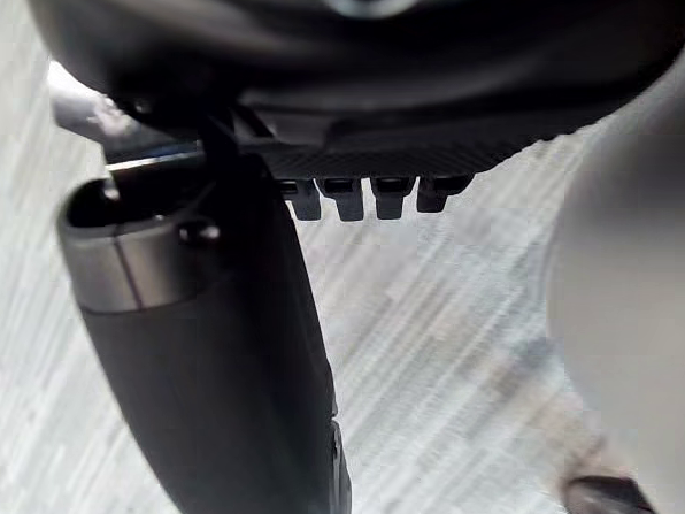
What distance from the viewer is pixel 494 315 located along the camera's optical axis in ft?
1.778

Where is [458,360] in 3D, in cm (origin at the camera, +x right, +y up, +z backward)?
(19.0, -17.0, -56.2)

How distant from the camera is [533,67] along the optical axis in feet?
0.136

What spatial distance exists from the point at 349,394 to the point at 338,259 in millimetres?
259

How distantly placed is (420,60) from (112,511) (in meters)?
1.316

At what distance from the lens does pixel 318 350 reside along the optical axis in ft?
0.210

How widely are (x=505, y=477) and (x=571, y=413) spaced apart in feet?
0.470

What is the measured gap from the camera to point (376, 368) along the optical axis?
24.66 inches

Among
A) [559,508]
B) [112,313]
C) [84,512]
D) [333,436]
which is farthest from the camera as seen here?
[84,512]

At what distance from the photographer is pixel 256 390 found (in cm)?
5.0

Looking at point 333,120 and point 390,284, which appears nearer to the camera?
point 333,120

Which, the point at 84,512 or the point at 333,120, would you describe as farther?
the point at 84,512

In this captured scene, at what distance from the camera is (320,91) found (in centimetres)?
4.3

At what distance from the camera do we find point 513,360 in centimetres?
52.6

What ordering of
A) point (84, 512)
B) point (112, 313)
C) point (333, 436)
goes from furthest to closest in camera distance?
point (84, 512) > point (333, 436) > point (112, 313)

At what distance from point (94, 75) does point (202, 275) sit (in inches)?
1.10

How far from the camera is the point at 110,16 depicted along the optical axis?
40mm

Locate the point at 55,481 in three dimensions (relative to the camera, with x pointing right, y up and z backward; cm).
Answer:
(-93.7, -73.3, -111.3)

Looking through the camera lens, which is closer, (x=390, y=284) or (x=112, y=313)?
(x=112, y=313)

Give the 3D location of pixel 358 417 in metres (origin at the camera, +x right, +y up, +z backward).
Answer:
(0.029, -0.299, -0.636)

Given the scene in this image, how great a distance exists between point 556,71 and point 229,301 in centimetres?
5.0

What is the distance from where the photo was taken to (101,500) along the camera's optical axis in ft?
3.160

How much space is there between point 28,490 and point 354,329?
1.456 metres
